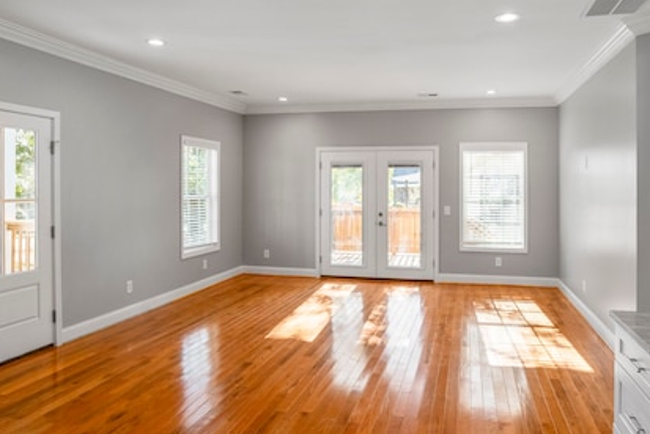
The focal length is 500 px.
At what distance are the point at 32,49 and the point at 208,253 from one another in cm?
353

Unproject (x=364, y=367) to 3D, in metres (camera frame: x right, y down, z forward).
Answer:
(0.32, 1.19, 3.97)

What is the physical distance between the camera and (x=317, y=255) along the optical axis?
796 centimetres

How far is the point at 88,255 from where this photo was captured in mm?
5151

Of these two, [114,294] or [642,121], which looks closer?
[642,121]

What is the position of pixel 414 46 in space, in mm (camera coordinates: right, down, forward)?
(818, -1538, 4514)

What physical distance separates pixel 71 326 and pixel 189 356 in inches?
53.4

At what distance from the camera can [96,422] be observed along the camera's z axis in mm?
3184

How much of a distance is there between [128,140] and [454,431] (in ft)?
14.8

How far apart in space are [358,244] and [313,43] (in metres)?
3.88

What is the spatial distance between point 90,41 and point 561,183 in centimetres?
582

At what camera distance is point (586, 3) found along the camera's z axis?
336 cm

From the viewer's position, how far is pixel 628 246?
3.90 m

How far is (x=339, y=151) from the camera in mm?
7796

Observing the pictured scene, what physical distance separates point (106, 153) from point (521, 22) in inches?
162

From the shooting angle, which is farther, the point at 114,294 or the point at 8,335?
the point at 114,294

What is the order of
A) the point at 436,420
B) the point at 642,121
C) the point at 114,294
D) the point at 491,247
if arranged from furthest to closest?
the point at 491,247
the point at 114,294
the point at 642,121
the point at 436,420

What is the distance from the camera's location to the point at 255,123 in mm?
8219

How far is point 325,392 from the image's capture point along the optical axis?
11.5 feet

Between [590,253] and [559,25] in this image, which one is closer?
[559,25]

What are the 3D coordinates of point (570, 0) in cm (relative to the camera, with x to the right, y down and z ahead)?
(168, -148, 333)

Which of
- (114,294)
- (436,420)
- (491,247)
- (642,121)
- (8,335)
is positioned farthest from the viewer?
(491,247)

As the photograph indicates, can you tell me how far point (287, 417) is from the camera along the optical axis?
3138mm
